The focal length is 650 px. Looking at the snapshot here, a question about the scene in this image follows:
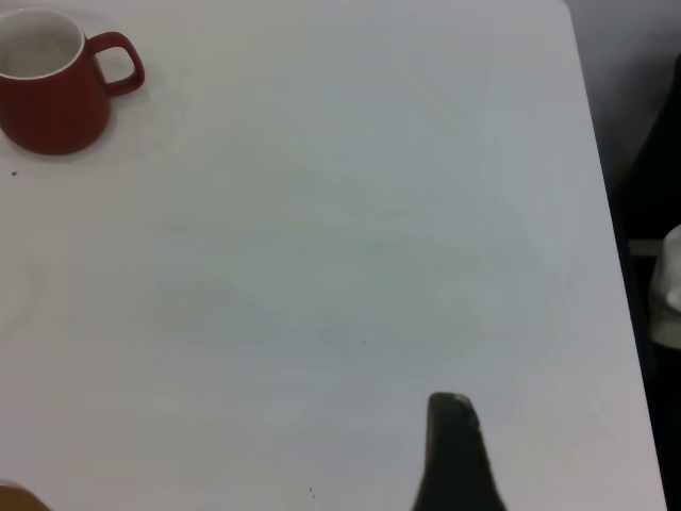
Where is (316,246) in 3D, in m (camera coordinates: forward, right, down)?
(0.532, -0.015, -0.012)

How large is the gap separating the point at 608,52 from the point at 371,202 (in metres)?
0.467

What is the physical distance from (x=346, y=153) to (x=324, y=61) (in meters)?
0.114

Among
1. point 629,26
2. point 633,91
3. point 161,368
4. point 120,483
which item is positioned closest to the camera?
point 120,483

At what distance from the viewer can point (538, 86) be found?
638 mm

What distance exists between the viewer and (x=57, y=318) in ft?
1.592

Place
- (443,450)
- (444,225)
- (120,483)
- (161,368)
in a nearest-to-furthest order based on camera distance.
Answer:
1. (443,450)
2. (120,483)
3. (161,368)
4. (444,225)

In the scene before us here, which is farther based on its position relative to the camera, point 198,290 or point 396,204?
point 396,204

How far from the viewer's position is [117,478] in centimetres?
43.4

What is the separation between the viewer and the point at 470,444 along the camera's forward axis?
10.4 centimetres

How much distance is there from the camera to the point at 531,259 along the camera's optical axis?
542mm

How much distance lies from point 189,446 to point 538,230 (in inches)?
13.09

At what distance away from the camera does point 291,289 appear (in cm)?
51.1

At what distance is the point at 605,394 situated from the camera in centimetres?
48.9

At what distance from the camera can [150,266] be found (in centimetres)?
51.1

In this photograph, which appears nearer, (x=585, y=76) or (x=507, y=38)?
(x=507, y=38)

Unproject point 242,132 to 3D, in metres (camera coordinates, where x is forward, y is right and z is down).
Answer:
(0.583, -0.083, -0.116)

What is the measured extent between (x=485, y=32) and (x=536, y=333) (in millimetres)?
334

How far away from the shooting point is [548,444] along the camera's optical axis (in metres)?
0.467

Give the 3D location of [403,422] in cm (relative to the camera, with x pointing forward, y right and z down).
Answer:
(46.7, 5.0, 11.6)

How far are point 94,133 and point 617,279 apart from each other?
453 mm

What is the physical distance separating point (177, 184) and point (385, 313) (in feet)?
0.682
